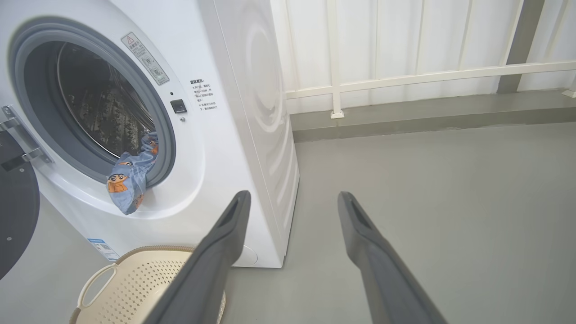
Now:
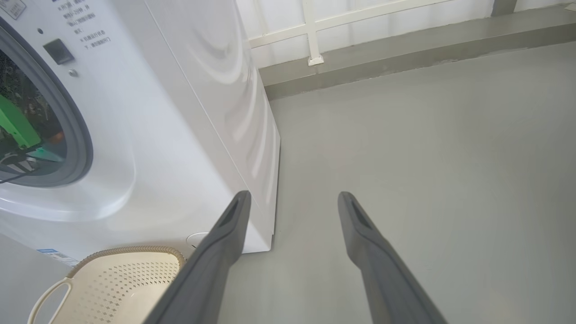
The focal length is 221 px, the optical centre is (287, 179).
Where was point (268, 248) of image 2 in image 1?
[280, 266]
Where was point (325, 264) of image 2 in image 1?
[326, 286]
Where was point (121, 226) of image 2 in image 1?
[169, 227]
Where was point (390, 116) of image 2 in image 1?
[397, 170]
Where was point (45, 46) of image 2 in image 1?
[171, 101]
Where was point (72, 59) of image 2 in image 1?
[185, 111]
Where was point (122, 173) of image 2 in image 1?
[187, 186]
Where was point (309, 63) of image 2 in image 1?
[331, 116]
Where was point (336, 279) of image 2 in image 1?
[335, 300]
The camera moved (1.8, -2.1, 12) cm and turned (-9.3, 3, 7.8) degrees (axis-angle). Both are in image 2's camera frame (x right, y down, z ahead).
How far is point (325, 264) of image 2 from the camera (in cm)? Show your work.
Same point in image 1: (326, 286)
Lens distortion: small
Corrected for the turn = (326, 286) rotated by (9.3, -3, -7.8) degrees = (323, 239)
Shift in y = 239 - 264 = -25 px
Pixels from centre = 239 - 179 = 60 px
Depth = (focal length * move down - pixels from centre * move ahead) / shift = (221 * (-2.1) - 60 * 12) / (-25) = (-464.1 - 720) / (-25) = -1184.1 / (-25) = 47.4 cm
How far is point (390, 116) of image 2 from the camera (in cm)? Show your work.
Same point in image 1: (397, 170)
Lens distortion: small
Corrected for the turn = (397, 170) rotated by (9.3, -3, -7.8) degrees = (381, 120)
Shift in x = 381 - 390 = -9 px, too small to triangulate
Depth by eye ~ 77.5 cm
